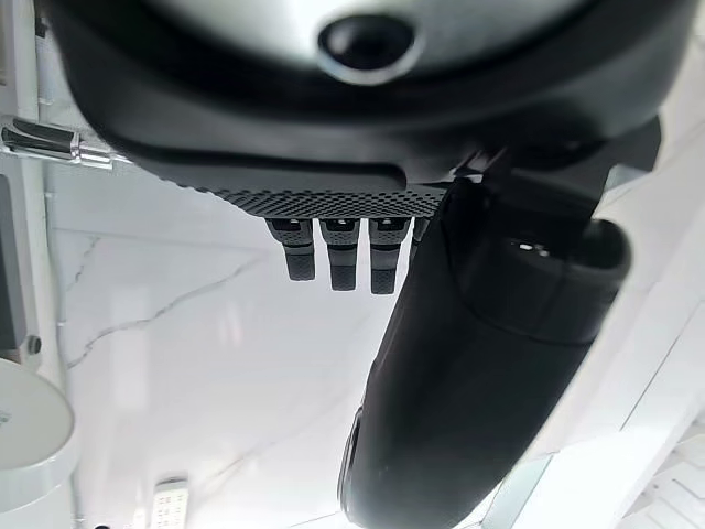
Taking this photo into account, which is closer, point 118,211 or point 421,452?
point 421,452

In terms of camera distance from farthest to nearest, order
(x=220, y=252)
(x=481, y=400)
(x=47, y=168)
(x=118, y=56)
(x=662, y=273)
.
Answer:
1. (x=662, y=273)
2. (x=220, y=252)
3. (x=47, y=168)
4. (x=481, y=400)
5. (x=118, y=56)

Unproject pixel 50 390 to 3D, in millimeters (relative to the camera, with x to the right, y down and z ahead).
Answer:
(-334, 118, 351)

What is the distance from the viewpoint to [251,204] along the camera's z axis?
9.3 centimetres

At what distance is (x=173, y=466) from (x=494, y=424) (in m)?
0.920

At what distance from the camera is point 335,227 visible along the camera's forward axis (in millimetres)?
146

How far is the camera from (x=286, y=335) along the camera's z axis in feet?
2.454

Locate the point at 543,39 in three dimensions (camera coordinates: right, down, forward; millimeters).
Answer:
(21, -29, 40)

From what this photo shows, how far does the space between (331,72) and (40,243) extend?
0.615 meters

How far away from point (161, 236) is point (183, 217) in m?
0.047

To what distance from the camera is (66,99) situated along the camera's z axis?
433mm

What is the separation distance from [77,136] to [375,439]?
1.623ft

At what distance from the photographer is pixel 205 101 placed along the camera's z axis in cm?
4.8

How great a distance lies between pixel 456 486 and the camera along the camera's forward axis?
78mm

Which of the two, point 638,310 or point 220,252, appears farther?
point 638,310

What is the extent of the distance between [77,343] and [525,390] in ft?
2.383

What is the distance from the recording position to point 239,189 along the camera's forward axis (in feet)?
0.238

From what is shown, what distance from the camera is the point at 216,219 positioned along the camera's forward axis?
1.916ft

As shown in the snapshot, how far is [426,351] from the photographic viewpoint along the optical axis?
66mm

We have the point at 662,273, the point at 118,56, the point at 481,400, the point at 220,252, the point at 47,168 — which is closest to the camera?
the point at 118,56

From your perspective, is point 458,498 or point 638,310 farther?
point 638,310

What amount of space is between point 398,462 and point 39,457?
0.378 m

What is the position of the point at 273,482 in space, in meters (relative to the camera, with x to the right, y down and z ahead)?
(-0.263, 0.572, 0.941)
